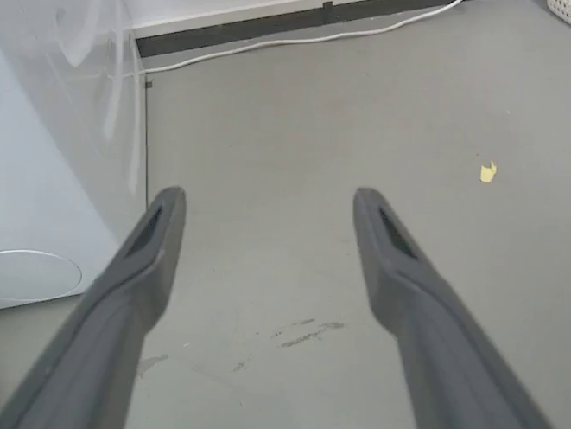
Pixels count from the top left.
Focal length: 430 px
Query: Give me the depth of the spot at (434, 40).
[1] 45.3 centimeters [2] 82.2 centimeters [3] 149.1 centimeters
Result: 2
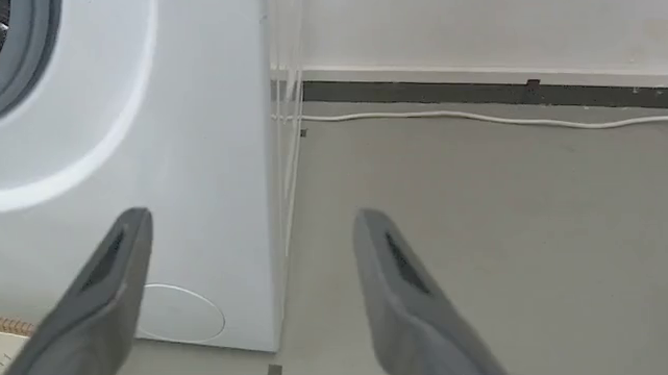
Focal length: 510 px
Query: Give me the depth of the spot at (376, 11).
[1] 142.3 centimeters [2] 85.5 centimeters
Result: 2
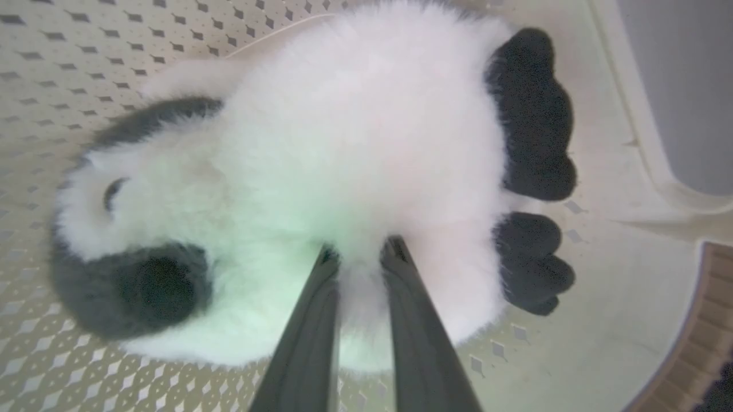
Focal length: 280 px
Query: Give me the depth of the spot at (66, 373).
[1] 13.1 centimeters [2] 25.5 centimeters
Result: 1
